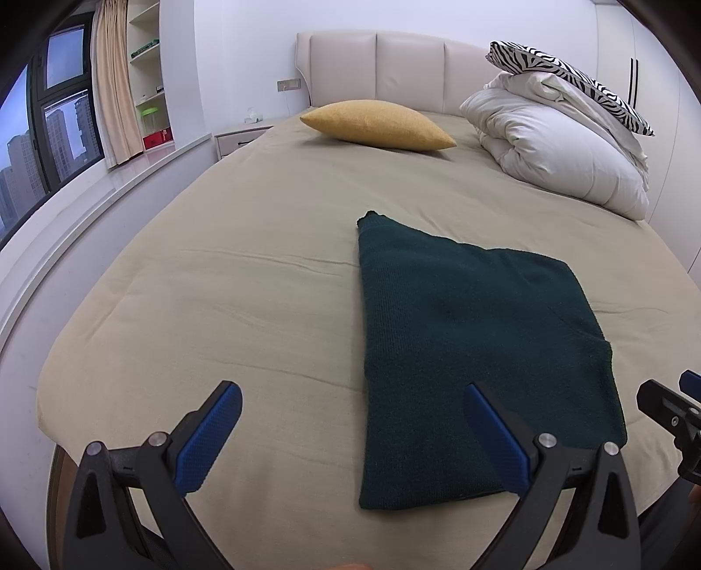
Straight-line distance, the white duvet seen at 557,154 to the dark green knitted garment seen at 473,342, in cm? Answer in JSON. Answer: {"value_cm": 59.0}
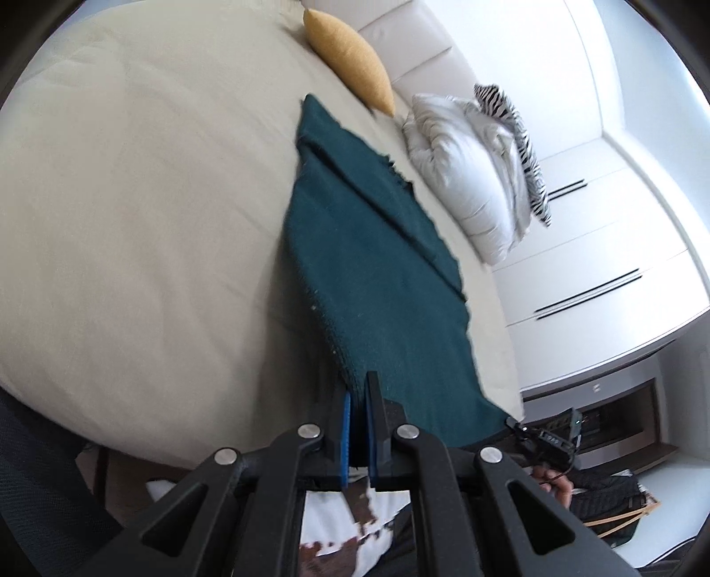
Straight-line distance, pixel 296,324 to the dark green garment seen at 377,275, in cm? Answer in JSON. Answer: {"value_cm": 13.4}
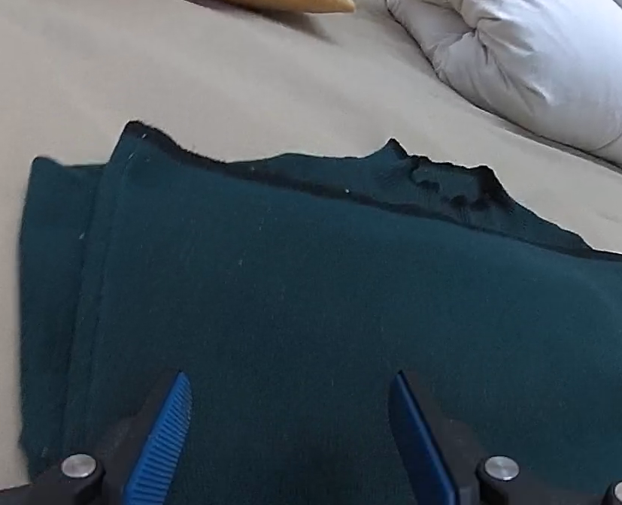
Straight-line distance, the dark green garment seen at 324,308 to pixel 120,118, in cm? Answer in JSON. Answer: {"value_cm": 16.8}
